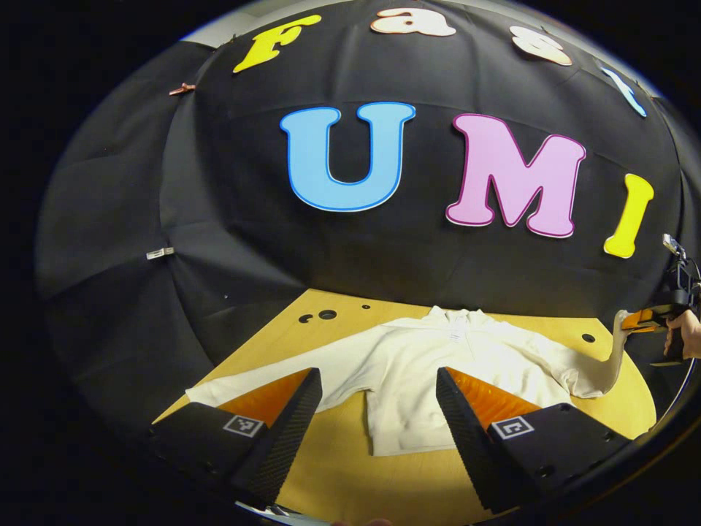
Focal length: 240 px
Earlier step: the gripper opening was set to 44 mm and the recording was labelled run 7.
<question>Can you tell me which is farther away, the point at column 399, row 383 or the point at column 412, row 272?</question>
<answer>the point at column 412, row 272</answer>
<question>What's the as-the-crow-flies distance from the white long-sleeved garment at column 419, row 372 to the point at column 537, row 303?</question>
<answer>around 452 millimeters</answer>
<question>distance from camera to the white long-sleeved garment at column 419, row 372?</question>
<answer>around 434 millimeters</answer>
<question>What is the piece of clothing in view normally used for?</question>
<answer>Wearing on the upper body</answer>
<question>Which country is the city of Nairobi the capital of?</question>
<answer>Nairobi is the capital of Kenya.</answer>
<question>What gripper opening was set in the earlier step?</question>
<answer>44 mm</answer>
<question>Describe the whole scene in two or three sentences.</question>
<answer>A white long-sleeved garment is spread out on a light wooden table, with two black and orange gripper fingers in the foreground. Another gripper on the right, with a hand beside it, is at the end of one sleeve. Behind the table hangs black fabric with large colorful letters on it.</answer>
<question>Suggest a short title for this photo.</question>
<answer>Garment on a Table</answer>
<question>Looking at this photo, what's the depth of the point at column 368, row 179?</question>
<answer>around 510 millimeters</answer>
